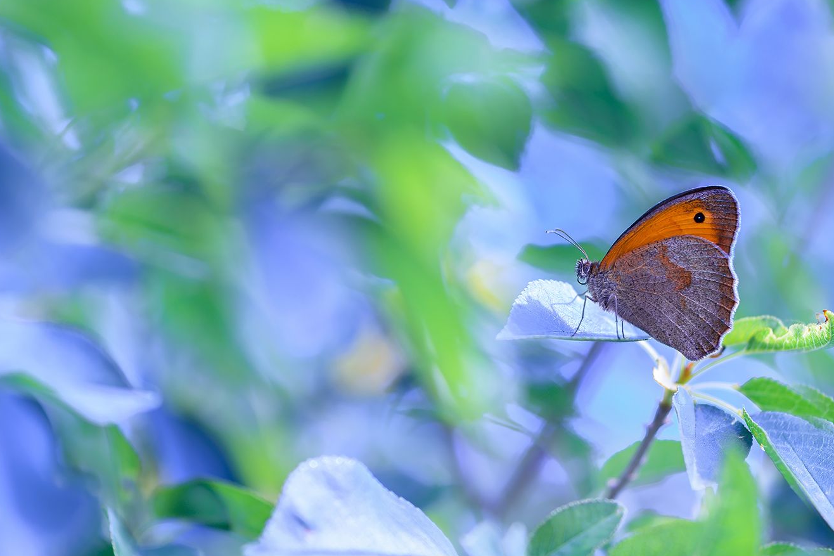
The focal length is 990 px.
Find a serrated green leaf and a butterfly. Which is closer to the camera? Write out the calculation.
Serrated green leaf: pixel (696, 538), depth ~ 12.2 cm
Butterfly: pixel (672, 271), depth ~ 14.7 cm
Compare the depths: 12.2 < 14.7
Closer: serrated green leaf
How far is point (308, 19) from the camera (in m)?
0.220
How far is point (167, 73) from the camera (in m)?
0.189
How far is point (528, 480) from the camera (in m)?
0.203
